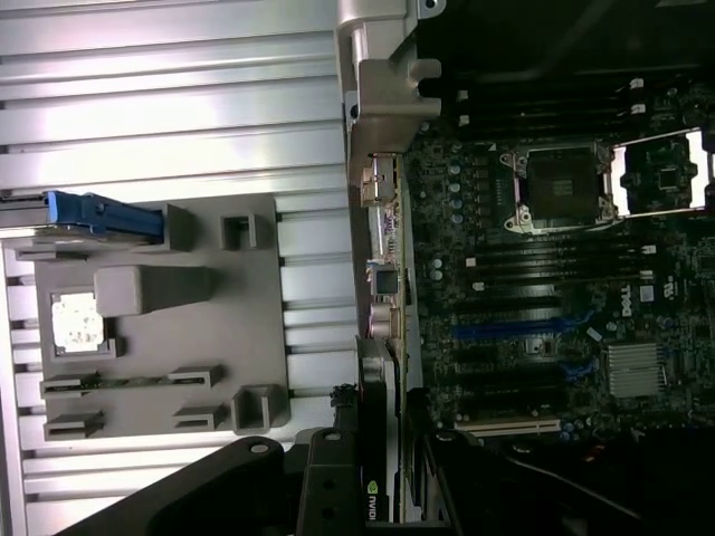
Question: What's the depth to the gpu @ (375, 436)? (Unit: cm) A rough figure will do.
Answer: 14 centimeters.

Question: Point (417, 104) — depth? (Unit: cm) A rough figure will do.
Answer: 13 centimeters.

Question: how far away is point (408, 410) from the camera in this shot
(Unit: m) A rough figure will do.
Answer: 0.14 meters.

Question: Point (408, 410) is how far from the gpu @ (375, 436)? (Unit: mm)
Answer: 13 millimeters.

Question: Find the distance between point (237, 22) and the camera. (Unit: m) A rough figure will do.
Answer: 0.39 meters.

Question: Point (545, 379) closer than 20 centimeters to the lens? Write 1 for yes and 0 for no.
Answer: 0

